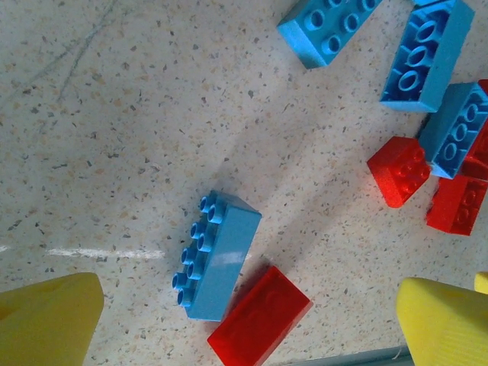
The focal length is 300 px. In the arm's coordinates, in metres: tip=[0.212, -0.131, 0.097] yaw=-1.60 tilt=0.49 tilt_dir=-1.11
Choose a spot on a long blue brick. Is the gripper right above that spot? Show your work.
Long blue brick: at (223, 235)
Going straight down, the gripper lands at: (183, 208)
Error right in the picture ≈ 0.012 m
Error up in the picture ≈ -0.006 m
Picture right, in the arm's axes = (cos(yaw), sin(yaw)) = (cos(-1.60), sin(-1.60)) = (-0.029, -1.000)
Picture up, in the arm's axes = (-sin(yaw), cos(yaw)) = (1.000, -0.029)
Move = error right * picture right + error up * picture up = 0.012 * (-0.029, -1.000) + (-0.006) * (1.000, -0.029) = (-0.006, -0.012) m
New position = tip + move = (0.212, -0.131) + (-0.006, -0.012) = (0.206, -0.143) m
Distance to move = sqrt((-0.006)^2 + (-0.012)^2) = 0.013 m
Lined up (within 0.02 m)? 0.013 < 0.02, so yes
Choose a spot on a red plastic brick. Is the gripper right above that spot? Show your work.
Red plastic brick: at (275, 305)
Going straight down, the gripper lands at: (183, 208)
Error right in the picture ≈ 0.049 m
Error up in the picture ≈ -0.063 m
Picture right, in the arm's axes = (cos(yaw), sin(yaw)) = (cos(-1.60), sin(-1.60)) = (-0.029, -1.000)
Picture up, in the arm's axes = (-sin(yaw), cos(yaw)) = (1.000, -0.029)
Move = error right * picture right + error up * picture up = 0.049 * (-0.029, -1.000) + (-0.063) * (1.000, -0.029) = (-0.064, -0.047) m
New position = tip + move = (0.212, -0.131) + (-0.064, -0.047) = (0.148, -0.178) m
Distance to move = sqrt((-0.064)^2 + (-0.047)^2) = 0.079 m
Lined up (within 0.02 m)? 0.079 >= 0.02, so no
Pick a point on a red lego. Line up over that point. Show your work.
Red lego: at (458, 197)
Going straight down, the gripper lands at: (183, 208)
Error right in the picture ≈ 0.215 m
Error up in the picture ≈ -0.014 m (measured parallel to the ground, though from here the point appears above the landing spot)
Picture right, in the arm's axes = (cos(yaw), sin(yaw)) = (cos(-1.60), sin(-1.60)) = (-0.029, -1.000)
Picture up, in the arm's axes = (-sin(yaw), cos(yaw)) = (1.000, -0.029)
Move = error right * picture right + error up * picture up = 0.215 * (-0.029, -1.000) + (-0.014) * (1.000, -0.029) = (-0.020, -0.215) m
New position = tip + move = (0.212, -0.131) + (-0.020, -0.215) = (0.192, -0.346) m
Distance to move = sqrt((-0.020)^2 + (-0.215)^2) = 0.216 m
Lined up before the move (within 0.02 m)? 0.216 >= 0.02, so no
